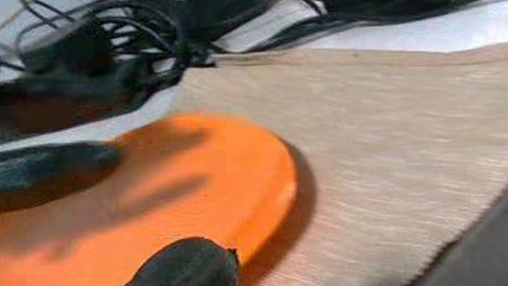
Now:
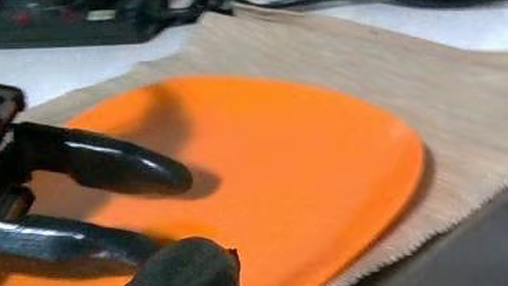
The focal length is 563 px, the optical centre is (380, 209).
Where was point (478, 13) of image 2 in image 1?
[458, 15]
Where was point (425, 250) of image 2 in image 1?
[438, 265]
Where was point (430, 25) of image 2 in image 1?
[412, 37]
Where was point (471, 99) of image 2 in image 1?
[462, 99]
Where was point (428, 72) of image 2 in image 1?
[414, 82]
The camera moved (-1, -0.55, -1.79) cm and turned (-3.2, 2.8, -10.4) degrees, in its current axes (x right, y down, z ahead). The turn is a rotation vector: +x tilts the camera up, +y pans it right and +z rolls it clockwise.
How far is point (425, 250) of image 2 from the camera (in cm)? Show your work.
Match in image 1: (438, 265)
Lens distortion: small
With the camera's turn undone = (438, 265) rotated by (3.2, -2.8, 10.4) degrees = (402, 240)
Shift in x = 402 - 425 = -23 px
Pixels from centre = 402 - 380 = 22 px
Depth = (focal length * move right - pixels from centre * move ahead) / shift = (563 * (-1) - 22 * (-1.79)) / (-23) = (-563 - (-39.38)) / (-23) = -523.62 / (-23) = 22.8 cm
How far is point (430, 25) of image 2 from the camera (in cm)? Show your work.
Match in image 1: (412, 37)
Lens distortion: small
With the camera's turn undone = (412, 37) rotated by (3.2, -2.8, 10.4) degrees = (419, 9)
Shift in y = 9 - 25 = -16 px
Pixels from centre = 9 - 209 = -200 px
Depth = (focal length * move down - pixels from centre * move ahead) / shift = (563 * (-0.55) - (-200) * (-1.79)) / (-16) = (-309.65 - 358) / (-16) = -667.65 / (-16) = 41.7 cm
